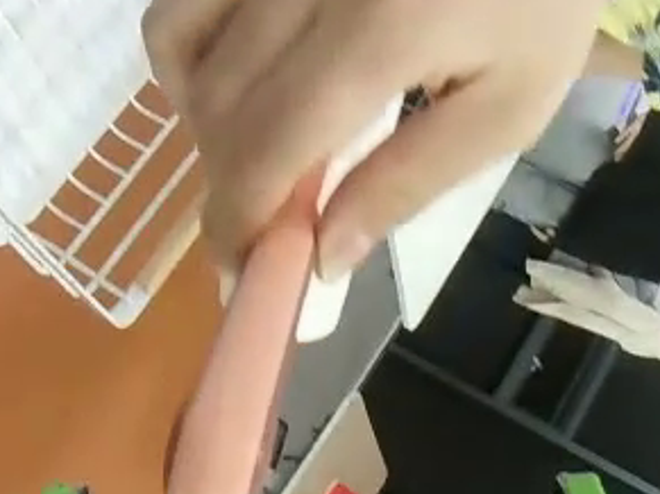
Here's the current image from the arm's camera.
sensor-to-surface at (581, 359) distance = 185.7 inches
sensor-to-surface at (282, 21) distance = 9.0 inches
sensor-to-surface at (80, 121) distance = 22.8 inches
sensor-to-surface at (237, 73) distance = 9.2 inches
